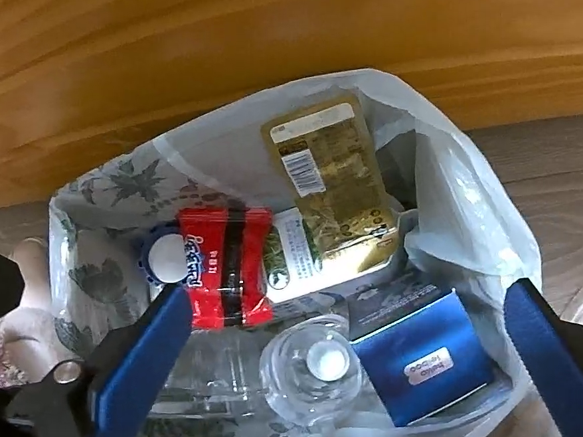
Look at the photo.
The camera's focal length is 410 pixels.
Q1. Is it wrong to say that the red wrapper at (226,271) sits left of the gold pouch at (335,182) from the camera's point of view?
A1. no

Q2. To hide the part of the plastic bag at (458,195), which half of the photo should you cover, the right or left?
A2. right

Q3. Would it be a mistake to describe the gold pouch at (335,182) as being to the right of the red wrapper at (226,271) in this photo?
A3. no

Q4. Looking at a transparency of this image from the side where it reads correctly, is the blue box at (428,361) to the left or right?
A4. right

